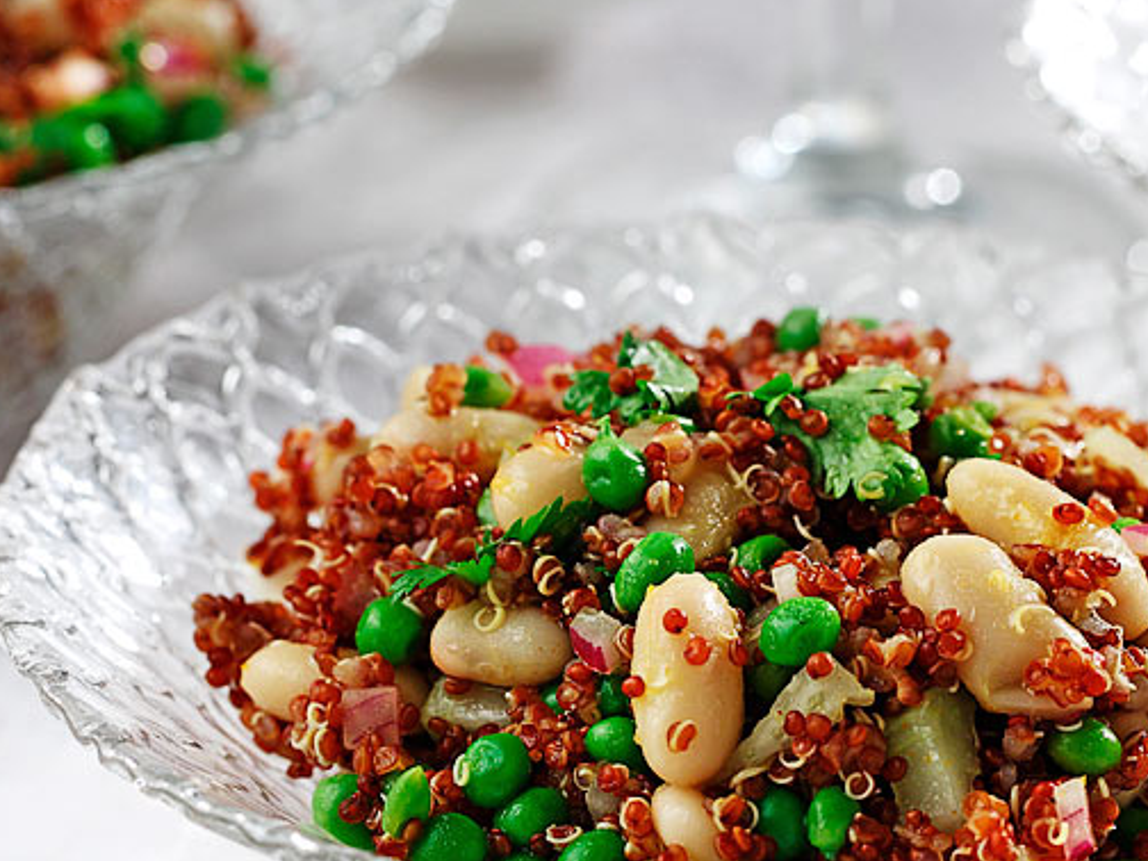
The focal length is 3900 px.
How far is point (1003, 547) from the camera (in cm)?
35.9
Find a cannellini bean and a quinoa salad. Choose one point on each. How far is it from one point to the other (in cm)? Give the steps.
Cannellini bean: pixel (686, 679), depth: about 34.7 cm
Quinoa salad: pixel (782, 632), depth: about 34.8 cm
Difference in the image plane: about 1.0 cm
Depth difference = 34.8 - 34.7 = 0.1 cm
Distance = sqrt(difference in the image plane^2 + depth difference^2) = sqrt(1.0^2 + 0.1^2) = 1.0 cm
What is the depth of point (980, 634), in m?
0.35
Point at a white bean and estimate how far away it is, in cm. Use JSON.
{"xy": [1037, 520], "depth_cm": 36.0}
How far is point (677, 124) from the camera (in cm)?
59.6
